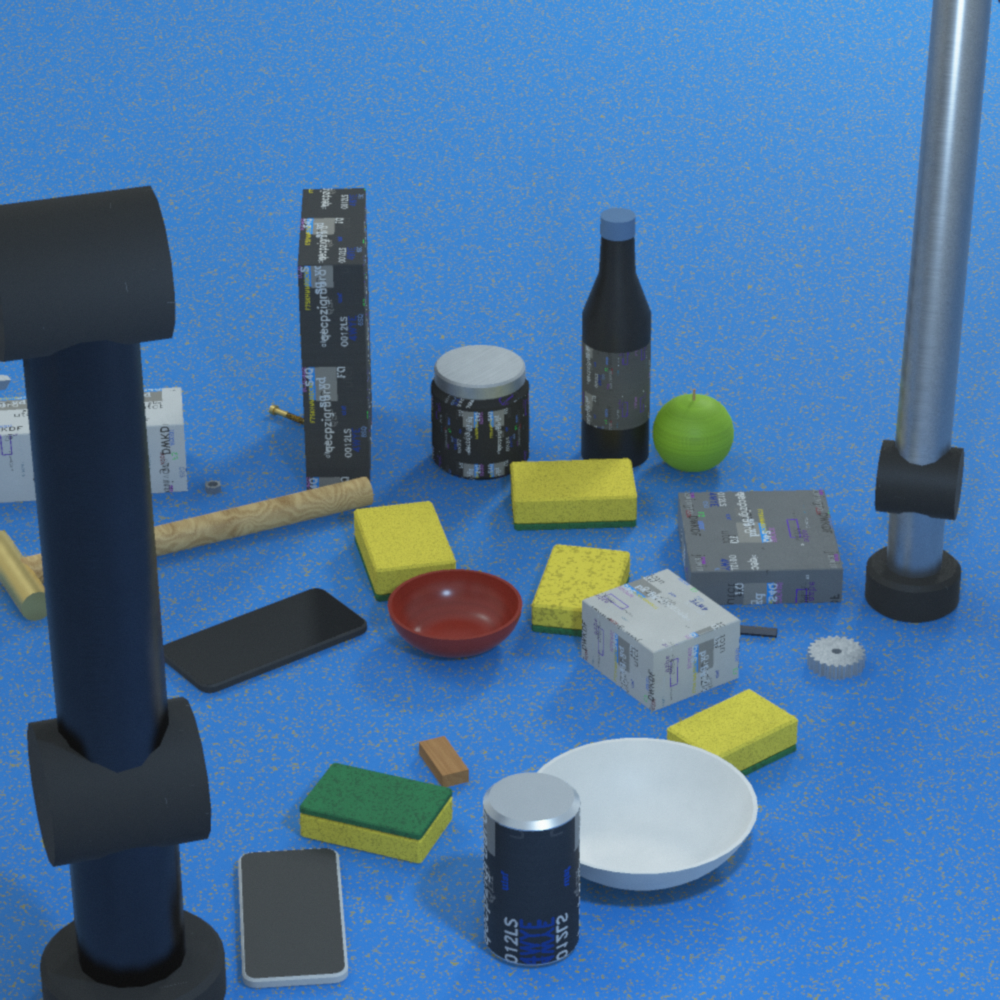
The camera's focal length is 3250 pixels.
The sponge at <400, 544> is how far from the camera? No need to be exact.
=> 267 centimeters
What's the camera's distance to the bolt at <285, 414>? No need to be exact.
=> 292 centimeters
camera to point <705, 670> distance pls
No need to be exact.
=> 252 centimeters
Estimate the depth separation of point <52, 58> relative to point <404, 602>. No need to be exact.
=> 106 centimeters
